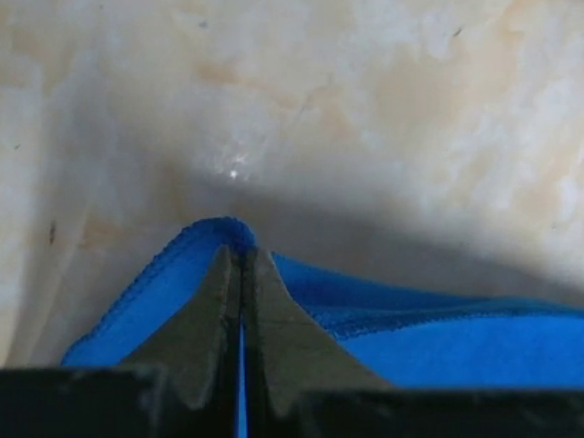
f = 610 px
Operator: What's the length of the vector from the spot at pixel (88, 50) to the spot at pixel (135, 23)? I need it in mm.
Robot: That's roughly 18 mm.
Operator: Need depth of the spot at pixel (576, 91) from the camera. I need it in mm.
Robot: About 311 mm.
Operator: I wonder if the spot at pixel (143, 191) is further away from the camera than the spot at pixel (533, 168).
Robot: No.
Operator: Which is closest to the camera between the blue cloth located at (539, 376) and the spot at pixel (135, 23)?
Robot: Closer: the spot at pixel (135, 23)
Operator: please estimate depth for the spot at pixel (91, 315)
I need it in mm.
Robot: 229 mm or so.
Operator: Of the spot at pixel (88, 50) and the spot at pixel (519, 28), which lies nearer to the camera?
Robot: Closer: the spot at pixel (88, 50)
